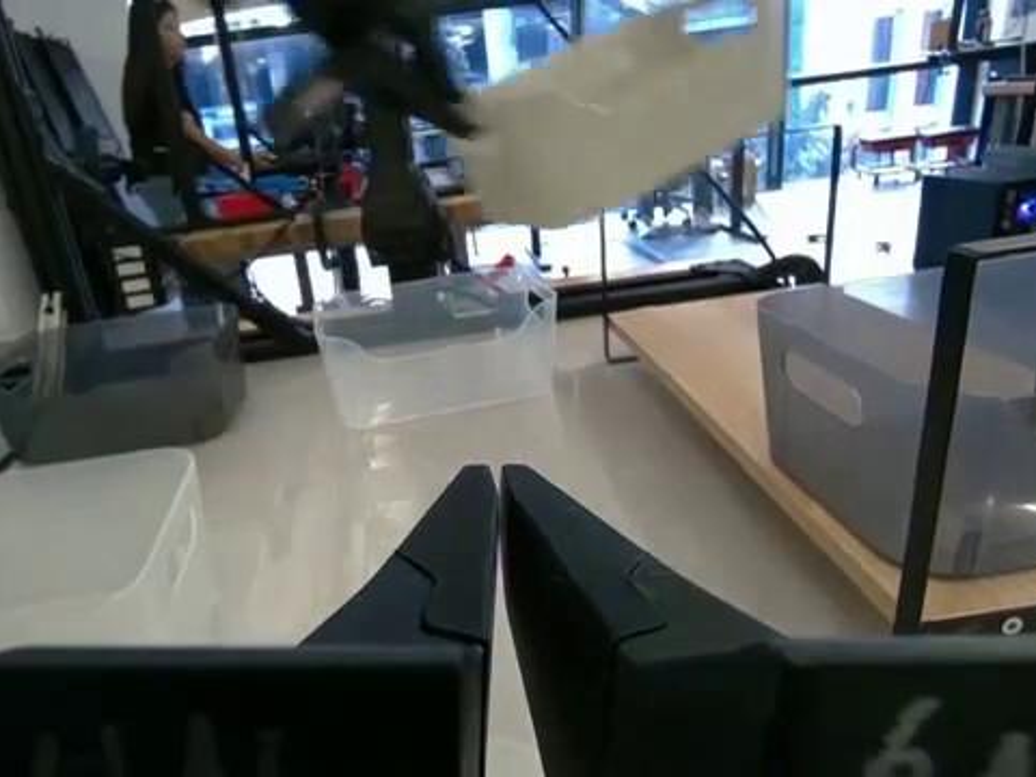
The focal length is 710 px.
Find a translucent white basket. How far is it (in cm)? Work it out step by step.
Position in the image: (406, 376)
Edges: (325, 367), (556, 323)
Span in pixels = √((556 - 325)² + (367 - 323)²) = 235 px
True span ≈ 18.9 cm
Distance from the camera = focal length · true span / span in pixels = 710 · 18.9 / 235 = 57.1 cm
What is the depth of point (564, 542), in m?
0.080
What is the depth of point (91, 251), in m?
0.793
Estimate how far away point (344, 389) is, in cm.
57.1
